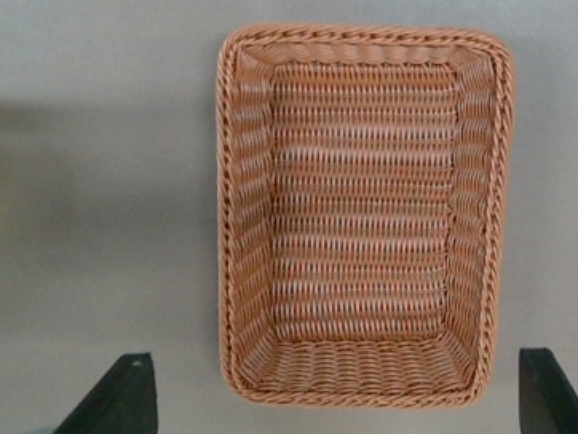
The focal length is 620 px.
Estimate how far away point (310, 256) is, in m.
0.594
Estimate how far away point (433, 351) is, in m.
0.606
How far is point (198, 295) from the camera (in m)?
0.604
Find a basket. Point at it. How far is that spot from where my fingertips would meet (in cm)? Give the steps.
Where the fingertips would meet: at (338, 361), depth ≈ 16.4 cm
Basket: at (366, 134), depth ≈ 57.5 cm
Ahead = object depth − fingertip depth = 57.5 − 16.4 = 41.1 cm
Right of the fingertips ≈ -0.1 cm
Down from the fingertips ≈ -6.1 cm
Total distance = √(ahead² + right² + down²) = √(41.1² + (-0.1)² + (-6.1)²) = 41.6 cm
